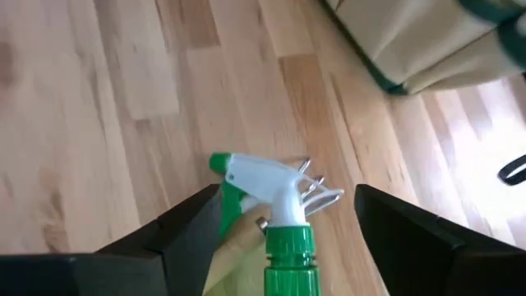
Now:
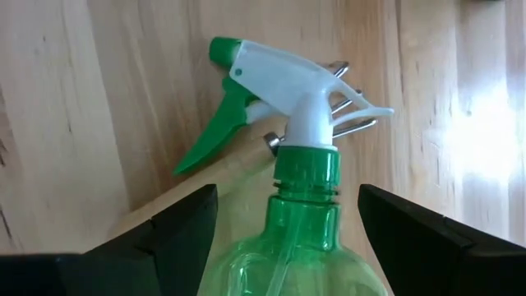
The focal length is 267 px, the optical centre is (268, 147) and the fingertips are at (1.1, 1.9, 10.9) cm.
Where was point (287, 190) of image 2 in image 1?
[277, 261]
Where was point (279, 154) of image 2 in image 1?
[267, 234]
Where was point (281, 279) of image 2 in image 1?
out of view
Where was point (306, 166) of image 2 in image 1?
[288, 240]
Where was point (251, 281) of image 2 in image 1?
out of view
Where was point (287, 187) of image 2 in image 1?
[277, 259]
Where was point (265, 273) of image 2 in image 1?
out of view
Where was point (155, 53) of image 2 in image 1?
[171, 169]
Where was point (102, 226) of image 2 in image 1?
out of view
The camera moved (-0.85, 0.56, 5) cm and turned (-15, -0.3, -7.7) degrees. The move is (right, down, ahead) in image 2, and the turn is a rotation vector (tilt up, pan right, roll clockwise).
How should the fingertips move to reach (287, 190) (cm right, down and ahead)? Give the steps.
Match in image 1: (277, 261)
Lens distortion: small
Corrected for the turn = (277, 261) rotated by (15, 0.3, 7.7) degrees = (268, 186)
Shift in x = 268 - 287 = -19 px
Pixels from centre = 268 - 268 = 0 px
Depth = (focal length × move right - pixels from centre × move ahead) / shift = (267 × (-0.85) - 0 × 5) / (-19) = (-226.95 - 0) / (-19) = -226.95 / (-19) = 11.9 cm
Right of the camera = (x - centre x) × depth / focal length = (287 - 268) × 11.9 / 267 = 0.8 cm
Down from the camera = (y - centre y) × depth / focal length = (190 - 147) × 11.9 / 267 = 1.9 cm
Offset = (right, down, depth) - fingertips = (0.8, 1.9, 11.9) - (1.1, 1.9, 10.9) = (-0.3, 0.0, 1.0) cm
Between the fingers? maybe
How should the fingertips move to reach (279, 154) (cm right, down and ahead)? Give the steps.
Match in image 1: (267, 234)
Lens distortion: small
Corrected for the turn = (267, 234) rotated by (15, 0.3, 7.7) degrees = (262, 161)
Shift in x = 262 - 279 = -17 px
Pixels from centre = 262 - 268 = -6 px
Depth = (focal length × move right - pixels from centre × move ahead) / shift = (267 × (-0.85) - (-6) × 5) / (-17) = (-226.95 - (-30)) / (-17) = -196.95 / (-17) = 11.6 cm
Right of the camera = (x - centre x) × depth / focal length = (279 - 268) × 11.6 / 267 = 0.5 cm
Down from the camera = (y - centre y) × depth / focal length = (154 - 147) × 11.6 / 267 = 0.3 cm
Offset = (right, down, depth) - fingertips = (0.5, 0.3, 11.6) - (1.1, 1.9, 10.9) = (-0.6, -1.6, 0.7) cm
Between the fingers? maybe
